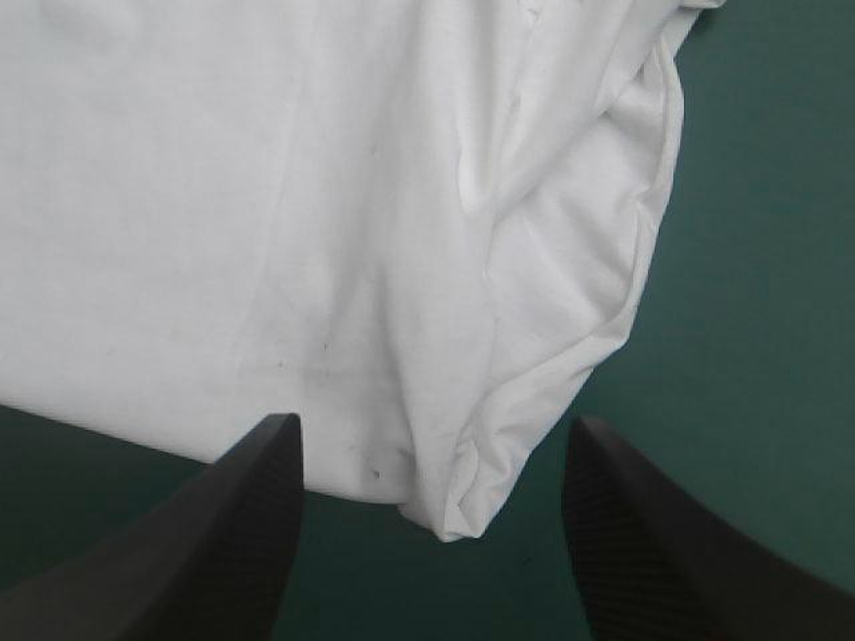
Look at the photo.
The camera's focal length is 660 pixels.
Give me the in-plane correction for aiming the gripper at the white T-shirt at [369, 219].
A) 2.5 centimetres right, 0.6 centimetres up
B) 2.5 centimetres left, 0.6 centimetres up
B
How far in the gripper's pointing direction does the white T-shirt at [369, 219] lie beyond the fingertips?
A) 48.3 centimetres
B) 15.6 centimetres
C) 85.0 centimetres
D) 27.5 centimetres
B
